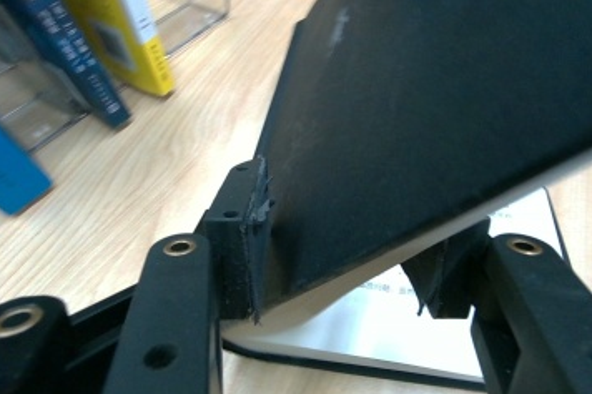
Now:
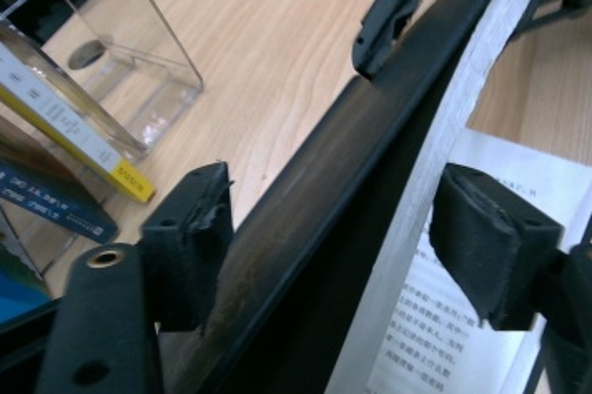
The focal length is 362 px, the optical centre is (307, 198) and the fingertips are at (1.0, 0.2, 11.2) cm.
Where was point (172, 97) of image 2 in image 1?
[193, 17]
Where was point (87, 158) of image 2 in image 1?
[126, 19]
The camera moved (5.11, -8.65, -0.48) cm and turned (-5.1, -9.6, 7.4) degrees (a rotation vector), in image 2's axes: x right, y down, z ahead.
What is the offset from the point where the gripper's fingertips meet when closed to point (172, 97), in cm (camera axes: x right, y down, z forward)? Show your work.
Match in image 1: (193, 17)
Lens distortion: small
With the camera's turn undone = (193, 17) rotated by (5.1, 9.6, -7.4) degrees = (229, -3)
Parallax in y = -3 - 97 = -100 px
Pixels from centre = -3 - 198 = -201 px
Depth = (focal length * move down - pixels from centre * move ahead) / parallax = (362 * (-8.65) - (-201) * (-0.48)) / (-100) = (-3131.3 - 96.48) / (-100) = -3227.78 / (-100) = 32.3 cm
Right of the camera: about -12.2 cm
Down from the camera: about -9.1 cm
From the fingertips = (right, down, depth) - fingertips = (-12.2, -9.1, 32.3) - (1.0, 0.2, 11.2) = (-13.2, -9.3, 21.1) cm
If I closed now, would that point be between the fingertips? no
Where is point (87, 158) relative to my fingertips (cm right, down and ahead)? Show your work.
Match in image 1: (126, 19)
Lens distortion: small
With the camera's turn undone = (126, 19) rotated by (5.1, 9.6, -7.4) degrees = (168, 13)
Parallax in y = 13 - 158 = -145 px
Pixels from centre = 13 - 198 = -185 px
Depth = (focal length * move down - pixels from centre * move ahead) / parallax = (362 * (-8.65) - (-185) * (-0.48)) / (-145) = (-3131.3 - 88.8) / (-145) = -3220.1 / (-145) = 22.2 cm
Right of the camera = (x - centre x) * depth / focal length = (87 - 307) * 22.2 / 362 = -13.5 cm
Down from the camera = (y - centre y) * depth / focal length = (158 - 198) * 22.2 / 362 = -2.5 cm
From the fingertips = (right, down, depth) - fingertips = (-13.5, -2.5, 22.2) - (1.0, 0.2, 11.2) = (-14.5, -2.7, 11.0) cm
If I closed now, would that point be between the fingertips? no
